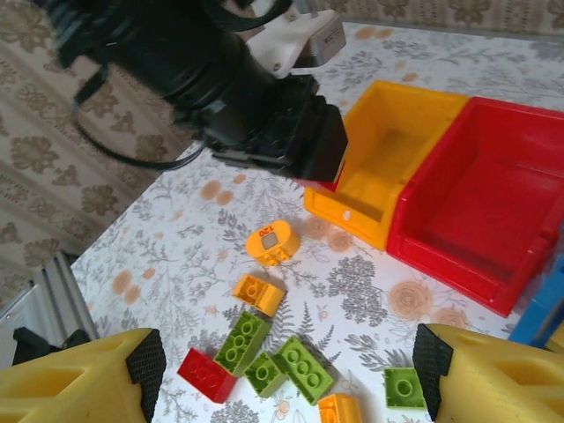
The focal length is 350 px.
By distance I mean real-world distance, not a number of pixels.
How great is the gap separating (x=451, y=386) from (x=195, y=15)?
18.1cm

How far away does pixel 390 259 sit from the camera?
0.379m

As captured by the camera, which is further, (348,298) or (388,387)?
(348,298)

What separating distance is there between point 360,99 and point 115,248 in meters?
0.475

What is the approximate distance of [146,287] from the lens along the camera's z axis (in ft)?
1.688

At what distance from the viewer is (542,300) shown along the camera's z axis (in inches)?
8.18

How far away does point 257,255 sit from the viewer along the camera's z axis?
42.0 cm

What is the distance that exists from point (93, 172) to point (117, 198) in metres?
0.074

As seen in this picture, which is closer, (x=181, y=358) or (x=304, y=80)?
(x=304, y=80)

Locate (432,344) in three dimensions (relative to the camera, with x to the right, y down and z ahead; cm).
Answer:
(3.6, 3.3, 8.4)

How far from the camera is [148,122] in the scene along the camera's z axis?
0.670m

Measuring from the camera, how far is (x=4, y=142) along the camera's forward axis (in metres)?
0.539

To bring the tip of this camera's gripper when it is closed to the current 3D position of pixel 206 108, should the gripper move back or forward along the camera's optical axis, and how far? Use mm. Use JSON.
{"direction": "forward", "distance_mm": 102}

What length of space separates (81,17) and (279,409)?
35.4 cm

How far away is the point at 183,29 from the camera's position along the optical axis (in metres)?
0.164

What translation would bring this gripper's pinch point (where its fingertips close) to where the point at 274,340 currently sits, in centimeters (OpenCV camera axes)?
(-1.2, 10.9, 29.2)

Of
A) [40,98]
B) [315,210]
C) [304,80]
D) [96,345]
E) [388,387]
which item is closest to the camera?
[96,345]

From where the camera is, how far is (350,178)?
45.9 centimetres

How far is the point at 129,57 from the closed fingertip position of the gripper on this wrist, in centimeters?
14.9

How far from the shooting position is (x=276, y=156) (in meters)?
0.212

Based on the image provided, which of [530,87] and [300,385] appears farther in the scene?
[530,87]

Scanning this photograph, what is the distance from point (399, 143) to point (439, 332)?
0.409 meters

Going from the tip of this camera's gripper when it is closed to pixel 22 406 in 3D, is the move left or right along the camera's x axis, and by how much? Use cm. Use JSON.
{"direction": "left", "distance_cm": 4.5}

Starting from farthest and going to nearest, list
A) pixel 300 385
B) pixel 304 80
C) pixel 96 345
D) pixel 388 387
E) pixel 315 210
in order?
1. pixel 315 210
2. pixel 300 385
3. pixel 388 387
4. pixel 304 80
5. pixel 96 345

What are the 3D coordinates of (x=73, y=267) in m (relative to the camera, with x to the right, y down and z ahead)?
(-0.384, 0.102, 0.621)

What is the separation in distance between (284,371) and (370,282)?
13.0 centimetres

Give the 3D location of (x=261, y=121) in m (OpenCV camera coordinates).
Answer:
(-0.015, -0.057, 0.218)
